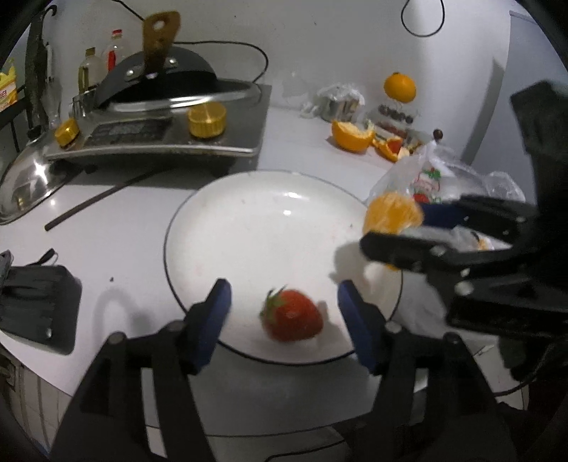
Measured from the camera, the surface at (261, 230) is 0.197 m away.
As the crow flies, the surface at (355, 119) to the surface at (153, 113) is 0.613 m.
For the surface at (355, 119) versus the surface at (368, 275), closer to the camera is the surface at (368, 275).
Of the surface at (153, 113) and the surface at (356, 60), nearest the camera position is the surface at (153, 113).
